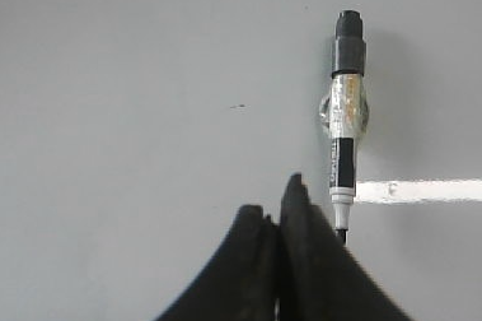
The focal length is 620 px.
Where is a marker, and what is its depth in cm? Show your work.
Position in the image: (347, 110)
Edge pixels: (348, 10), (348, 228)
Size in pixels = 228 - 10 = 218 px
Real size ≈ 12.8 cm
Distance from the camera = focal length · real size / size in pixels = 620 · 12.8 / 218 = 36.4 cm
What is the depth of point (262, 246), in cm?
10.7
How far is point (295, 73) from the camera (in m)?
0.39
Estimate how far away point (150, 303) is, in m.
0.36
